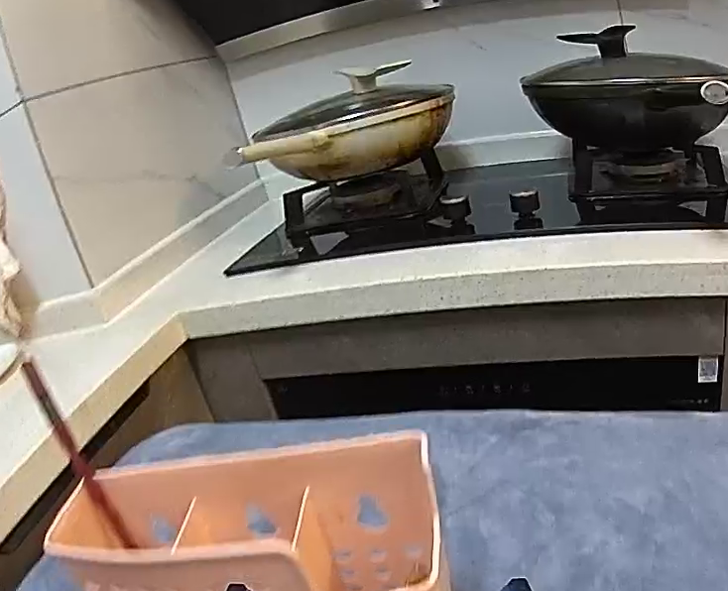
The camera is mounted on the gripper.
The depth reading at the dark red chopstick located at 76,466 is 291 mm.
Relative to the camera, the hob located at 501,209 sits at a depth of 841 mm.
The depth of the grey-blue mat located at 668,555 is 325 mm.
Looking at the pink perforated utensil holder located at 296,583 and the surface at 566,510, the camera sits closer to the pink perforated utensil holder located at 296,583.
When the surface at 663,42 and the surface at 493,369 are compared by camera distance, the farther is the surface at 663,42.
